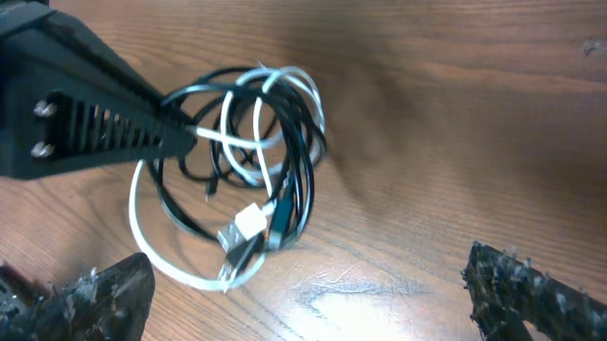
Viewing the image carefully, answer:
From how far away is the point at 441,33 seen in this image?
0.299 metres

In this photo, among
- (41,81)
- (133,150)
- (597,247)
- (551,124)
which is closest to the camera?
(41,81)

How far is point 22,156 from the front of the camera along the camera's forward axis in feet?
0.418

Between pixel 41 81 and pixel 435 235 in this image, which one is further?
pixel 435 235

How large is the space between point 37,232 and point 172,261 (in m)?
0.310

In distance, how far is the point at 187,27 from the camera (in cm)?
46.7

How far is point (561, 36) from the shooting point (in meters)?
0.256

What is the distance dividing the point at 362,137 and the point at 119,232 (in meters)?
0.350

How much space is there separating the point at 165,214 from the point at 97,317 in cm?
34.8

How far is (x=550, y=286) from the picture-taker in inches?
2.78

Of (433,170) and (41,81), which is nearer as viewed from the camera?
(41,81)

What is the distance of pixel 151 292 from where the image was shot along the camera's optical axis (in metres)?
0.094

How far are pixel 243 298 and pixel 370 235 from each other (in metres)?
0.148

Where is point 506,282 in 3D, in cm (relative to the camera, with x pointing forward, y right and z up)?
(7.7, 5.0, -2.8)

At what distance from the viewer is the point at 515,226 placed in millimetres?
239

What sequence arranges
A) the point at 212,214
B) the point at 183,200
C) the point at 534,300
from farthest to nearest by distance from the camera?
1. the point at 183,200
2. the point at 212,214
3. the point at 534,300

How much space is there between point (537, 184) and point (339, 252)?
6.63 inches

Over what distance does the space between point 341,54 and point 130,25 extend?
1.358 feet

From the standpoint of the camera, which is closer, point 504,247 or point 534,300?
point 534,300

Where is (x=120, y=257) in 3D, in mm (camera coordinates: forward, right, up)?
(412, -243, -115)

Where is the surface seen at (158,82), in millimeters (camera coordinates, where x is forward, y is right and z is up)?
(466, -218, 132)

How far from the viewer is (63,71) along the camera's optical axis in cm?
12.1

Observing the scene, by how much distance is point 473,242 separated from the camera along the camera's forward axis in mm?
248
